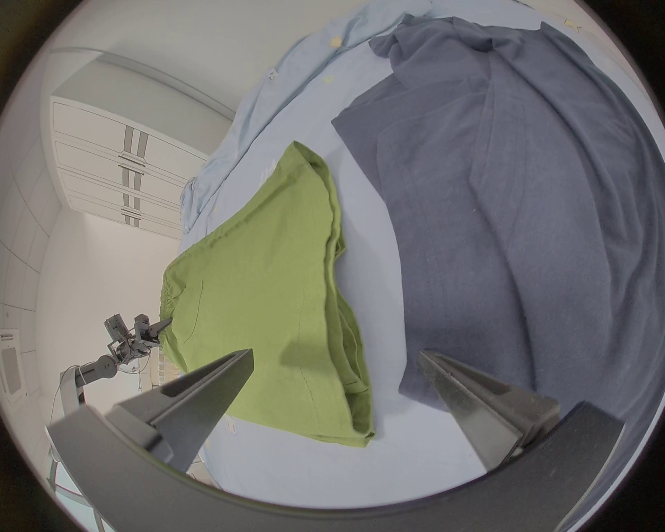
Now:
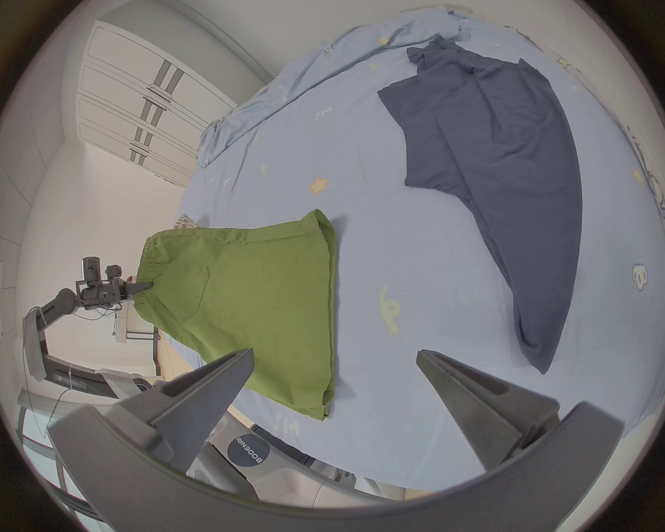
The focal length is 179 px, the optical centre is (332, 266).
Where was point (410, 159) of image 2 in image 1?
[411, 318]
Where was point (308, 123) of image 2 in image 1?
[252, 192]
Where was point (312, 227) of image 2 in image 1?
moved
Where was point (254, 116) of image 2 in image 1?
[214, 176]
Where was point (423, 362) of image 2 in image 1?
on the gripper
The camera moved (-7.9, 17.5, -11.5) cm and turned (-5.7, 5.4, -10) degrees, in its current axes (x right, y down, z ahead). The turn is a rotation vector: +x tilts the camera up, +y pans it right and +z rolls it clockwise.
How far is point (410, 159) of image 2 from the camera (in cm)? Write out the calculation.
In image 1: (411, 318)
Lens distortion: too large to triangulate
Estimated depth ≈ 21.6 cm
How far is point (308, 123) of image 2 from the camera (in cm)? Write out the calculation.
In image 1: (252, 192)
Lens distortion: too large to triangulate
Estimated depth ≈ 37.3 cm
